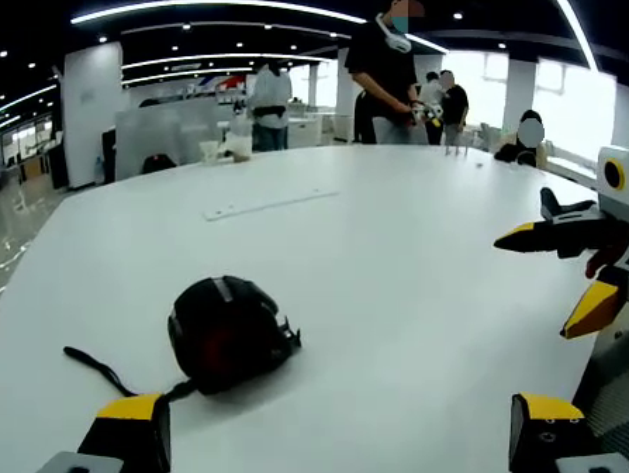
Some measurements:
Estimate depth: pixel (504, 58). about 4251 millimetres
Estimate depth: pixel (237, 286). about 211 millimetres
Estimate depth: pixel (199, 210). about 596 millimetres
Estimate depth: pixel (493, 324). about 281 millimetres
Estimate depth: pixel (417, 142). about 1636 millimetres
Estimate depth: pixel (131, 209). about 627 millimetres
